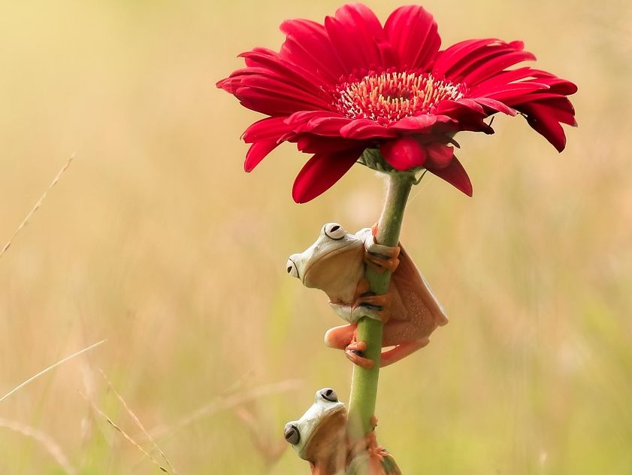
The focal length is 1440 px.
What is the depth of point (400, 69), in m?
0.438
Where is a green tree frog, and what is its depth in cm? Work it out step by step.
Pixel: (355, 295)
Endpoints: (312, 244), (427, 342)
Size in the image = √((427 - 312)² + (342 - 244)²) = 151 px
Real size ≈ 4.3 cm
Distance = focal length · real size / size in the image = 1440 · 4.3 / 151 = 41.0 cm
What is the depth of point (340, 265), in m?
0.403
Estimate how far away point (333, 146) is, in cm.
38.0
